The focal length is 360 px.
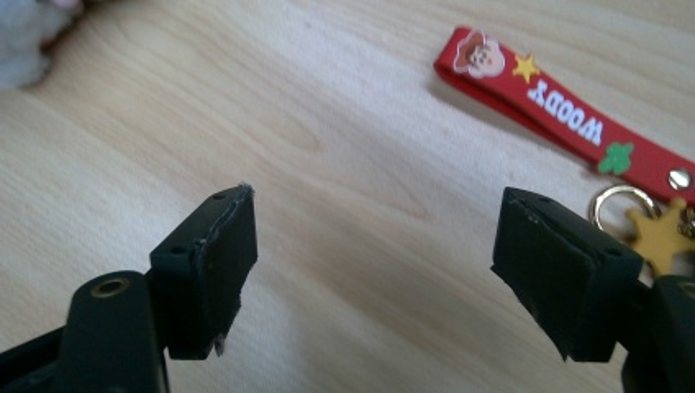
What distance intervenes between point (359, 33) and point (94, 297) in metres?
0.128

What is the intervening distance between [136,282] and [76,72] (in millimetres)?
128

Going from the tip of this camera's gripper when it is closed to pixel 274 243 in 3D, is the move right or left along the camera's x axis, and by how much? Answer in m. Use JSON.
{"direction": "left", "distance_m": 0.036}

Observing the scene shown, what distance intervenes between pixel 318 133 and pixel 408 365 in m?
0.092

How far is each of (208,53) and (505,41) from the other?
12.1cm

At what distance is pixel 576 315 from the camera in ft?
0.231

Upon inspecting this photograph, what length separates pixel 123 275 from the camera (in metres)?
0.067

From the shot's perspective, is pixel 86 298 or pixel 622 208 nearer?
pixel 86 298

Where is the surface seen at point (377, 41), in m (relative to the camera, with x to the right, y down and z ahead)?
(0.013, -0.063, 0.144)

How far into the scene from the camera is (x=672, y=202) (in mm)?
124

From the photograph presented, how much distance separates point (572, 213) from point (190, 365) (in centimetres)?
13.1

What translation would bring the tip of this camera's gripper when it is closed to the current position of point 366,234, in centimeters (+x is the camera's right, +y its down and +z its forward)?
(-0.1, 0.6, 2.1)

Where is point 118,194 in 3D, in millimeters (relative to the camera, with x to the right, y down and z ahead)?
(-89, -1, 138)

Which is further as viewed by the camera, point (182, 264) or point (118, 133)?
point (118, 133)

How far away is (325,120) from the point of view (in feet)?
0.459

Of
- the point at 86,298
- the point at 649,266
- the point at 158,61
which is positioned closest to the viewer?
the point at 86,298

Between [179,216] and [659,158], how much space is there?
178mm

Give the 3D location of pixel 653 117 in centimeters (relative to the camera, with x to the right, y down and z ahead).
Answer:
(11.8, -3.1, 13.6)

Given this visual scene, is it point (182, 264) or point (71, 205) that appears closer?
point (182, 264)

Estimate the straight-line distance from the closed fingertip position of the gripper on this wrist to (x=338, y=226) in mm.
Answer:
25

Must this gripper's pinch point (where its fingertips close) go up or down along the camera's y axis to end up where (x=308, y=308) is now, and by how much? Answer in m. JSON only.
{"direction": "down", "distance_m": 0.032}

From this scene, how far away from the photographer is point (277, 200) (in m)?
0.136

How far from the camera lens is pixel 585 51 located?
0.140m

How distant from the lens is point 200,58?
0.146m

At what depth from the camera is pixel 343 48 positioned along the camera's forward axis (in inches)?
5.67

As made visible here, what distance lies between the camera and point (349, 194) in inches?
5.33

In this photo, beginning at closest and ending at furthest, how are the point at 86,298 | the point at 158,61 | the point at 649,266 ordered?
the point at 86,298 < the point at 649,266 < the point at 158,61
